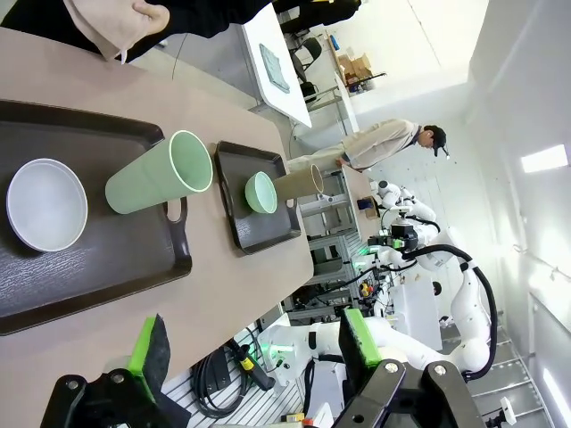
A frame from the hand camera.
From the look of it, the spot at pixel (x=329, y=259) is 9.0 feet from the camera.
The camera depth at the spot at pixel (x=511, y=253) is 11.4 feet.
The camera sees the spot at pixel (x=308, y=148) at a depth of 14.9 feet.
From where the picture was taken, the spot at pixel (x=212, y=191) is about 2.4 feet away.
